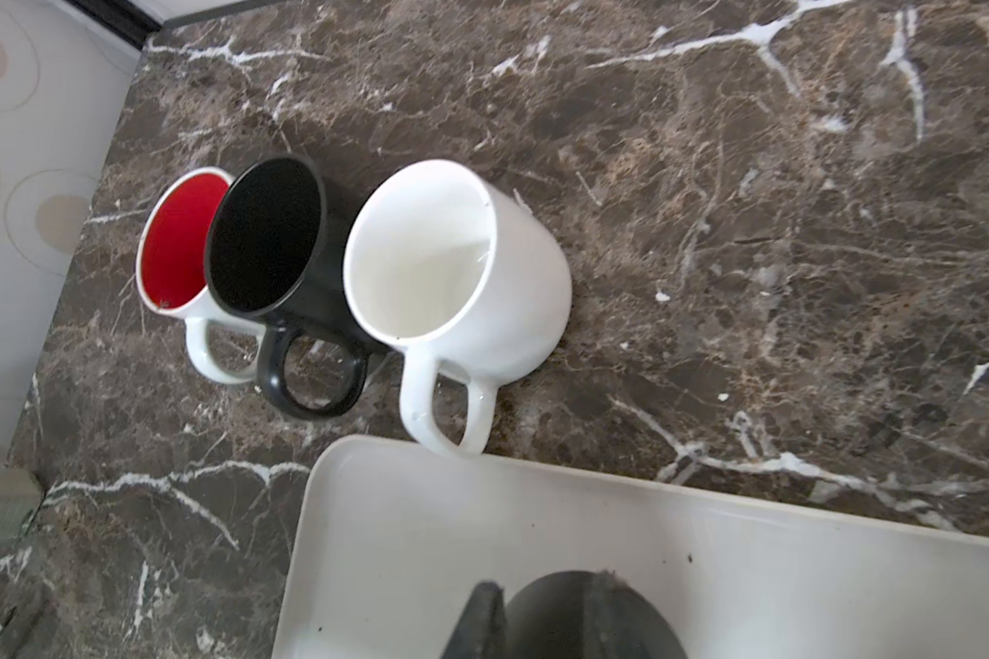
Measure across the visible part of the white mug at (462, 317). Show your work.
Actual size ~ 10.9 cm
Endpoints: (348, 238), (534, 368)
Size in pixels = sqrt((534 - 348)**2 + (368 - 238)**2) = 227 px
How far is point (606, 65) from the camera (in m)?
0.315
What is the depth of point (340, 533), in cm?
30.3
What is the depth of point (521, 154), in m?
0.324
